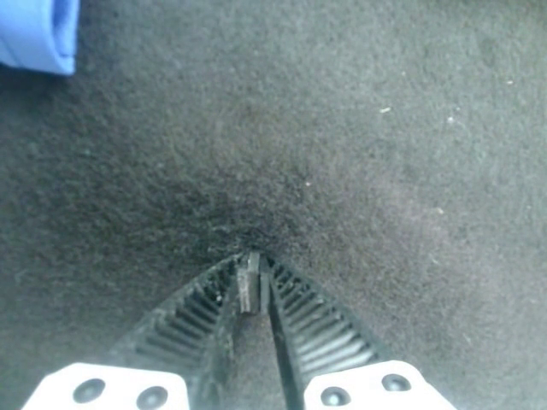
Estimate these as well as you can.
[request] Which is the more faraway one, pixel (48, 181) or pixel (157, 366)?
[reply] pixel (48, 181)
[request] Find the real distance, not the image one, between pixel (132, 230) and pixel (86, 269). In millimetres, please. Roughly is fine. Number only.
[reply] 21
[request] Who's closer to the camera, pixel (160, 378) or pixel (86, 269)?
[reply] pixel (160, 378)
[request] Where along the depth axis is pixel (325, 181), counting from the camera? In millimetres, please. Roughly is fine. Number only.
[reply] 149
[request] distance camera pixel (216, 215)
In millimetres, please. Roughly is fine. Number only.
[reply] 142
[request] Length of the straight line joining pixel (160, 378) and pixel (48, 181)? In millimetres, please. Roughly is fine. Number only.
[reply] 87
[request] Checking: how far is pixel (132, 230) from my camera right now? In millimetres, please. Roughly is fine. Number only.
[reply] 137
